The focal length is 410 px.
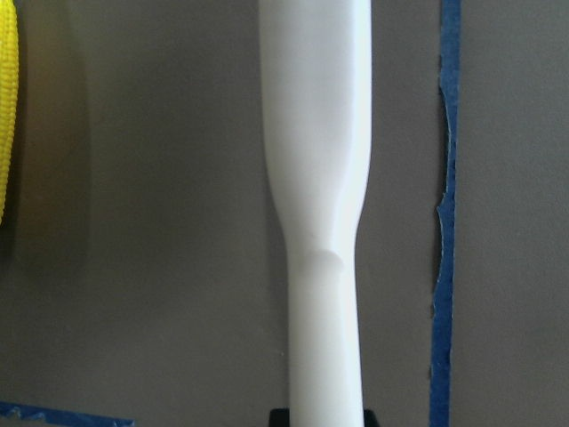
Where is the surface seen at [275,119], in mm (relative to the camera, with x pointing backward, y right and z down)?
(-134, -3, -30)

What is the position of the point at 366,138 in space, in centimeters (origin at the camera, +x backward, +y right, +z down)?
(-13.6, 2.7, -2.4)

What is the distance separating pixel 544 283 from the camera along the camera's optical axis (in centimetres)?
21.2

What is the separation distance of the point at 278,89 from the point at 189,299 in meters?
0.161

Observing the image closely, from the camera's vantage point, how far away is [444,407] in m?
0.222

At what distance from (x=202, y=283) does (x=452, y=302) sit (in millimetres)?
144

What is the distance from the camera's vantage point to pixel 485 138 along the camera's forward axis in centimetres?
21.7

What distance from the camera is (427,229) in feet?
0.732

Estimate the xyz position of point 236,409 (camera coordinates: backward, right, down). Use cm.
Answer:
(-24.6, -2.9, 11.8)

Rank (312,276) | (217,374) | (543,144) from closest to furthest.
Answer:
1. (312,276)
2. (543,144)
3. (217,374)

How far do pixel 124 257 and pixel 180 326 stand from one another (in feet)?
0.184

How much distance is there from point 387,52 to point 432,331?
0.155m

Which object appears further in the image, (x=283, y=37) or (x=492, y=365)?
(x=492, y=365)

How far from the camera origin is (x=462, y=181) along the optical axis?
219mm

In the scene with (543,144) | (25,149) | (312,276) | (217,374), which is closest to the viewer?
(312,276)

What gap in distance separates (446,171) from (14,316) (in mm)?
290

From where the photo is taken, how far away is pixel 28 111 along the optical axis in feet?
0.893

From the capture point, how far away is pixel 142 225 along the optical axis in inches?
10.12

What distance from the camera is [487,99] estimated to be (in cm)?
21.6

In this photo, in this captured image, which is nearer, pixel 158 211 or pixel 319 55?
pixel 319 55

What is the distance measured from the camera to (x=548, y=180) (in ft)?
0.693

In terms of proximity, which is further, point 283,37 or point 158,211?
point 158,211

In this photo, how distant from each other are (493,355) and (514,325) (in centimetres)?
1.9
